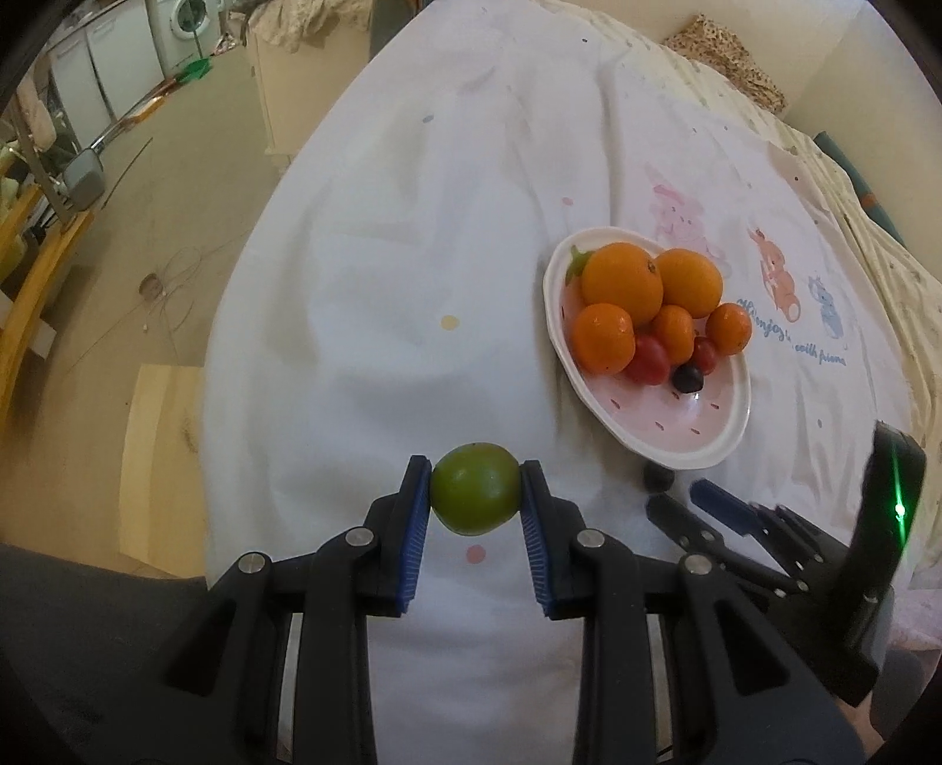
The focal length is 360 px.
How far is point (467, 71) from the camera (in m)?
0.275
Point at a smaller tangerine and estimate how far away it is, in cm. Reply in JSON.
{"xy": [603, 330], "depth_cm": 20.4}
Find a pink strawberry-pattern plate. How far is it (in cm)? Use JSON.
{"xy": [692, 431], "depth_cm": 22.9}
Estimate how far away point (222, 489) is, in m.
0.154
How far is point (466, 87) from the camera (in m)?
0.272
